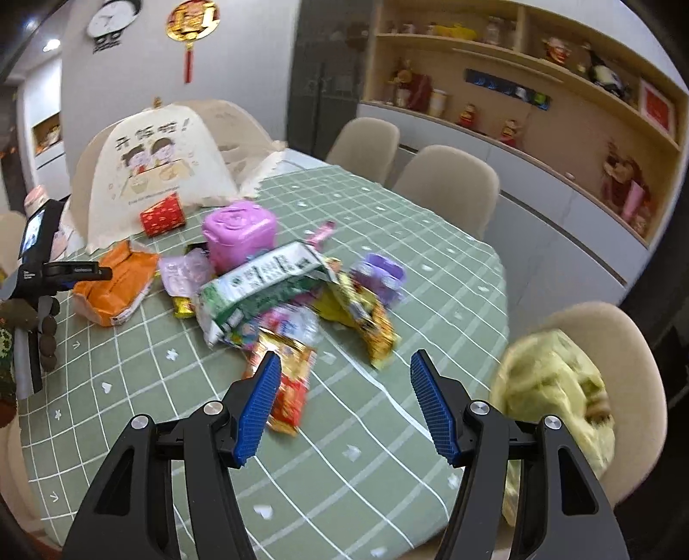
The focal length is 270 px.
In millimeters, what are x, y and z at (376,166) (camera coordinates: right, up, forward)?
(147, 580, 1152)

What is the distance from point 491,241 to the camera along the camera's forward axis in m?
1.10

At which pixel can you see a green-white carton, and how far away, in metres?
(263, 284), 0.282 metres

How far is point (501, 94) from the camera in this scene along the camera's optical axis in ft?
3.03

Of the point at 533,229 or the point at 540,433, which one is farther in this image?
the point at 533,229

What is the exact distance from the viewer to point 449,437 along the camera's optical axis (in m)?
0.07

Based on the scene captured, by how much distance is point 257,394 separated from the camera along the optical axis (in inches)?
3.50

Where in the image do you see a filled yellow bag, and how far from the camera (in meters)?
(556, 388), 0.204 meters

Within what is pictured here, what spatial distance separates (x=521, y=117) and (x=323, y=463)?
1543 mm

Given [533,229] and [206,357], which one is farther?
[533,229]

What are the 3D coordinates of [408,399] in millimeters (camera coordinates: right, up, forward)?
(68, -117, 263)

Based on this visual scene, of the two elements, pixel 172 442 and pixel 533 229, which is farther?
pixel 533 229

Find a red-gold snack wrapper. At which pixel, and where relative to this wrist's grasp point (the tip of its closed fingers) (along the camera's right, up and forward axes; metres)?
(289, 379), offset (-0.052, -0.046, 0.102)

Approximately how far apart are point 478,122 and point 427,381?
1.54 m

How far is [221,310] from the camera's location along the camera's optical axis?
257 millimetres

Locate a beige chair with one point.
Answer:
(629, 345)

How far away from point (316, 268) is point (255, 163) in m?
0.52

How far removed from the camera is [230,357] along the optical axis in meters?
0.27

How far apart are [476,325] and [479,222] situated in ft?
2.03

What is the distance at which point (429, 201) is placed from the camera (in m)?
0.95

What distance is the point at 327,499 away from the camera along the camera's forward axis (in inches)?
7.05
